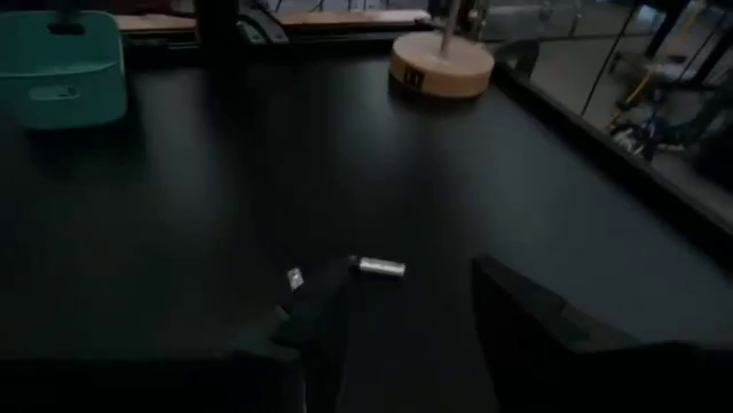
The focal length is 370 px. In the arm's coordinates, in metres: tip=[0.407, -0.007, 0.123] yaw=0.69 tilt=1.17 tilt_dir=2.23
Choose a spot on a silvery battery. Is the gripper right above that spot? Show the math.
Silvery battery: at (380, 267)
Going straight down, the gripper lands: below the image
Offset right in the image: about 0.007 m
Offset up in the image: about 0.101 m
Image right, in the arm's axes = (cos(yaw), sin(yaw)) = (cos(0.69), sin(0.69)) = (0.771, 0.637)
Image up, in the arm's axes = (-sin(yaw), cos(yaw)) = (-0.637, 0.771)
Move = offset right * image right + offset up * image up = 0.007 * (0.771, 0.637) + 0.101 * (-0.637, 0.771) = (-0.059, 0.082) m
Goal = tip + move = (0.407, -0.007) + (-0.059, 0.082) = (0.348, 0.075) m
Length of the move = sqrt((-0.059)^2 + 0.082^2) = 0.101 m
Lined up (within 0.02 m)? 0.101 >= 0.02, so no
